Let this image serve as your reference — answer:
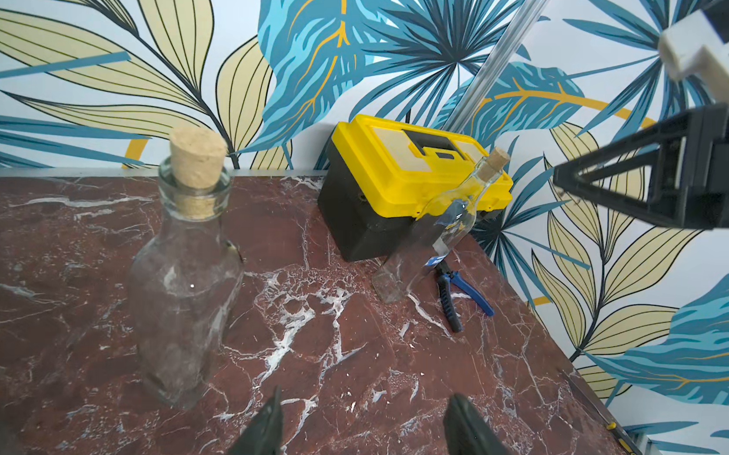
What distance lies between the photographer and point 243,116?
49.9 cm

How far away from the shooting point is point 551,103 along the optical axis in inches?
25.13

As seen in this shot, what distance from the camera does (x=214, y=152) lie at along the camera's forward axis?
130 mm

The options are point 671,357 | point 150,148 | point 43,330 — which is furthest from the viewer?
point 671,357

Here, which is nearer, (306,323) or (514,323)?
(306,323)

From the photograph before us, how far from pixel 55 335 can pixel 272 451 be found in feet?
1.109

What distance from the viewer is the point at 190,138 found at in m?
0.128

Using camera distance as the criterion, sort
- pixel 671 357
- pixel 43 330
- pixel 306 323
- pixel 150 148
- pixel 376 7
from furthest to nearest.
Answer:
1. pixel 671 357
2. pixel 376 7
3. pixel 150 148
4. pixel 306 323
5. pixel 43 330

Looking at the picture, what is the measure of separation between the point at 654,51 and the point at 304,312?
0.709m

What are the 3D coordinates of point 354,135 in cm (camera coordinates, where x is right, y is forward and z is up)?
(-1.6, 44.9, 12.9)

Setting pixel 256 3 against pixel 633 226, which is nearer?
pixel 256 3

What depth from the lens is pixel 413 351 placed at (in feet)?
1.476

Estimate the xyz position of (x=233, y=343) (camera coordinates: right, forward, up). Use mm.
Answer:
(-155, 343, -129)

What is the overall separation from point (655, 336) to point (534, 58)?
578 millimetres

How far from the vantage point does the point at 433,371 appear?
1.452 feet

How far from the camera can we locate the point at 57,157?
39.8cm

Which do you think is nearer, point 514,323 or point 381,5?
point 381,5

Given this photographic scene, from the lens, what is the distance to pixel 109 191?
1.306 ft

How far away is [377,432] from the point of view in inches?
13.79

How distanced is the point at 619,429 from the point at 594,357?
130 millimetres

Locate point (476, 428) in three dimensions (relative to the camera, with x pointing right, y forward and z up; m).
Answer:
(0.029, 0.075, -0.050)

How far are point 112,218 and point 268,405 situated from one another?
41.7 cm
